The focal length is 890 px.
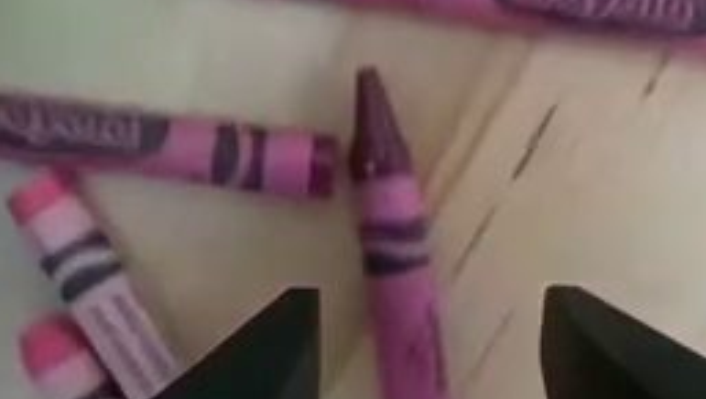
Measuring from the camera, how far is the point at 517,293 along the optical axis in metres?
0.12

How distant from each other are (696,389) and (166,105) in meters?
0.07

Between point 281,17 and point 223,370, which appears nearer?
point 223,370

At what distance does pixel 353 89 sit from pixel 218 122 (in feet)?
0.06

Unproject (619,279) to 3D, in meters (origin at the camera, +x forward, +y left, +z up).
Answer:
(0.118, -0.035, -0.010)

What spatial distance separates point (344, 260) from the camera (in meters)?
0.12

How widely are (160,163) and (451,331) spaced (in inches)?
1.71

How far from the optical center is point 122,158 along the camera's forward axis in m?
0.11

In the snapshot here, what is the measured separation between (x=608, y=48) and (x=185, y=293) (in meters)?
0.06

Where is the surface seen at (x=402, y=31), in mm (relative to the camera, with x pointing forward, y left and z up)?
(115, -6, 22)

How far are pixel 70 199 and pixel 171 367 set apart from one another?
2.5 cm

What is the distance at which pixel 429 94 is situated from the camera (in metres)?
0.12

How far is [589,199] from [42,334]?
7.2cm

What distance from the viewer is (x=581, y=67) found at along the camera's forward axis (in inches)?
4.57

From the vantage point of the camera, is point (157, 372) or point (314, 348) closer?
point (314, 348)

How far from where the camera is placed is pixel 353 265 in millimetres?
117

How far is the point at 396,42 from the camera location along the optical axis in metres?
0.12

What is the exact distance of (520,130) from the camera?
0.12 meters

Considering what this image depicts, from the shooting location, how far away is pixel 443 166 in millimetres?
117

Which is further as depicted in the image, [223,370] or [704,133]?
[704,133]

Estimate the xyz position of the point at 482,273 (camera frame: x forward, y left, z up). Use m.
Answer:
(0.118, -0.017, -0.010)
